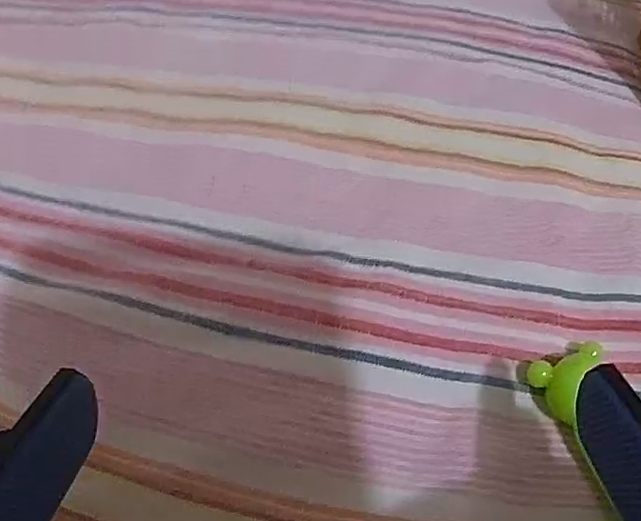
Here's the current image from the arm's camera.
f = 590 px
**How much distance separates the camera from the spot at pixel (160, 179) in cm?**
19

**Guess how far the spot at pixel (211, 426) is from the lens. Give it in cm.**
14

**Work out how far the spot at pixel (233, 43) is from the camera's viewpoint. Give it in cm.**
23

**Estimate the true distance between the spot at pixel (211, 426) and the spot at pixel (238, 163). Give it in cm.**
9

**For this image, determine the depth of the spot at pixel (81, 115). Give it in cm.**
21

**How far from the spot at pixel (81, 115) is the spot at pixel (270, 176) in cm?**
8

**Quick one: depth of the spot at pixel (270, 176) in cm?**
19

